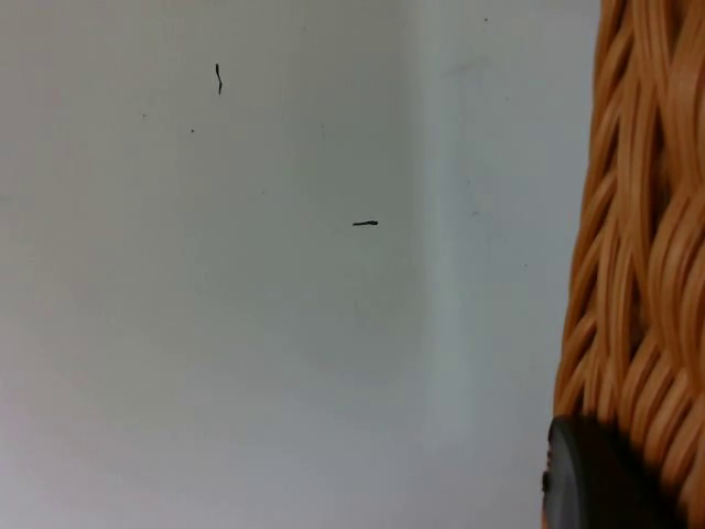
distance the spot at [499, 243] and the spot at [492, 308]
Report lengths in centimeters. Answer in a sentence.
Between the spot at [499, 243] and the spot at [492, 308], the distance is 3.9 cm.

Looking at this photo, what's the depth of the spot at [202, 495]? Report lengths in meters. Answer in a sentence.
Looking through the camera, the spot at [202, 495] is about 0.349 m away.

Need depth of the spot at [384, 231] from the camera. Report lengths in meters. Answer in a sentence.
In this image, the depth of the spot at [384, 231] is roughly 0.368 m.

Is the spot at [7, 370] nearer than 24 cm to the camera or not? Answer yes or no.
no

